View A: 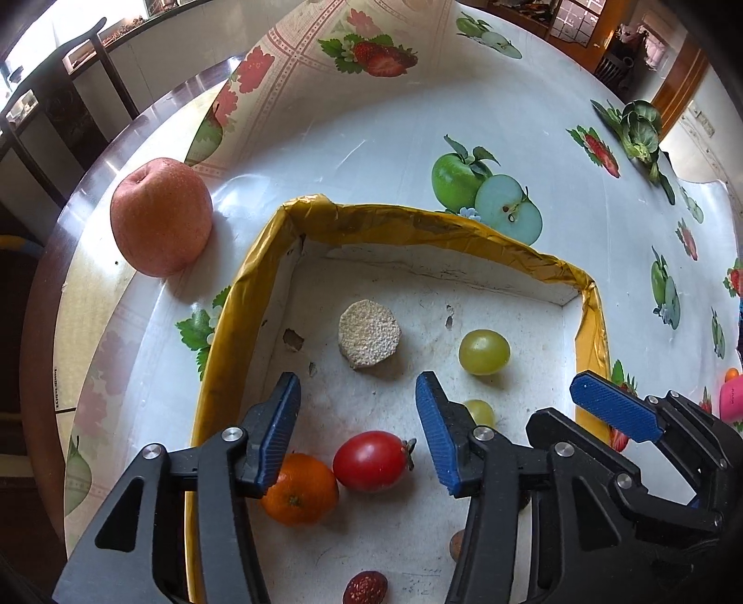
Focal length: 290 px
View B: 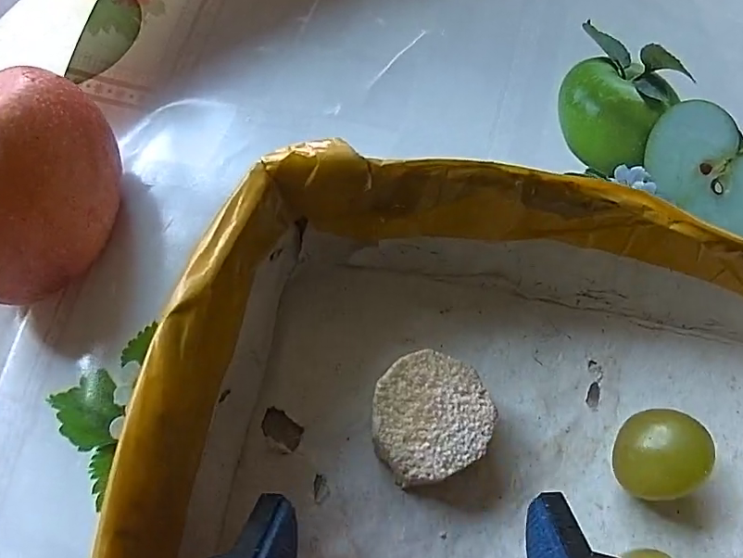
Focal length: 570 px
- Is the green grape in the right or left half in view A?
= right
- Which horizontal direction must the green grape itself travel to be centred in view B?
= left
